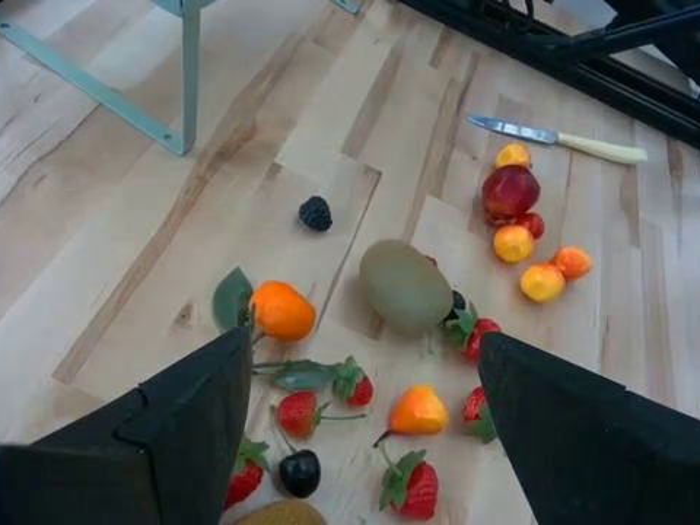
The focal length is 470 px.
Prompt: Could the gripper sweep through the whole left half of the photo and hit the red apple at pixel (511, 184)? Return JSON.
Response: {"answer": "no"}

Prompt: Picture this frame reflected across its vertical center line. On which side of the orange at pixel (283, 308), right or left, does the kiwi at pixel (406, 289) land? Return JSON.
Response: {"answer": "left"}

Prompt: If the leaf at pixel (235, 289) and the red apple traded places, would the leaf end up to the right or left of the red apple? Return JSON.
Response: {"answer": "right"}

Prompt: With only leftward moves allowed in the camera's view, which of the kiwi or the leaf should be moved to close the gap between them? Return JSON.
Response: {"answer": "the kiwi"}

